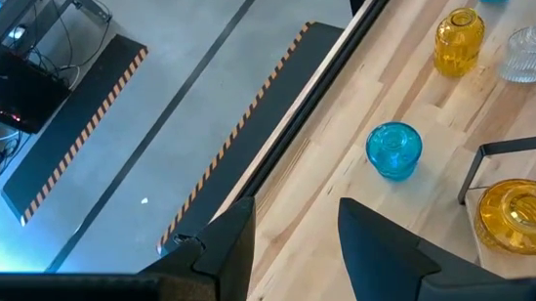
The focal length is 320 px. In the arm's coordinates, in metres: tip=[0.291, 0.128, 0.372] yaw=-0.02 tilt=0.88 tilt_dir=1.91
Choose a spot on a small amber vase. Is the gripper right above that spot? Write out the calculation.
Small amber vase: pixel (460, 32)
Where the gripper would land: (391, 285)
Offset right in the picture ≈ 0.146 m
Offset up in the picture ≈ 0.308 m
Picture right, in the arm's axes = (cos(yaw), sin(yaw)) = (cos(-0.02), sin(-0.02)) = (1.000, -0.020)
Picture up, in the arm's axes = (-sin(yaw), cos(yaw)) = (0.020, 1.000)
Move = offset right · picture right + offset up · picture up = 0.146 · (1.000, -0.020) + 0.308 · (0.020, 1.000) = (0.152, 0.305) m
Goal = tip + move = (0.291, 0.128) + (0.152, 0.305) = (0.443, 0.433) m
Length of the move = √(0.152² + 0.305²) = 0.341 m
Lined up (within 0.02 m)? 0.341 ≥ 0.02, so no
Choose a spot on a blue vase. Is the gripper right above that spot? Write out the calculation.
Blue vase: pixel (394, 143)
Where the gripper would land: (391, 285)
Offset right in the picture ≈ 0.037 m
Offset up in the picture ≈ 0.161 m
Picture right, in the arm's axes = (cos(yaw), sin(yaw)) = (cos(-0.02), sin(-0.02)) = (1.000, -0.020)
Picture up, in the arm's axes = (-sin(yaw), cos(yaw)) = (0.020, 1.000)
Move = offset right · picture right + offset up · picture up = 0.037 · (1.000, -0.020) + 0.161 · (0.020, 1.000) = (0.040, 0.160) m
Goal = tip + move = (0.291, 0.128) + (0.040, 0.160) = (0.331, 0.288) m
Length of the move = √(0.040² + 0.160²) = 0.165 m
Lined up (within 0.02 m)? 0.165 ≥ 0.02, so no
